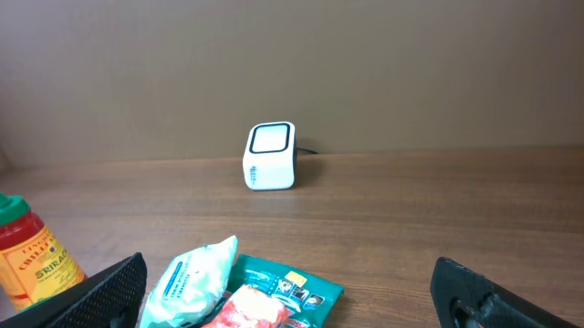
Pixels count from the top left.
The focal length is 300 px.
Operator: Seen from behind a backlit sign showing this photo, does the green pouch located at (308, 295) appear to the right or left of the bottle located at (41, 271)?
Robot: left
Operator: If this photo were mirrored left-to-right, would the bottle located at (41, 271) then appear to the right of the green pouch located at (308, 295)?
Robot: yes
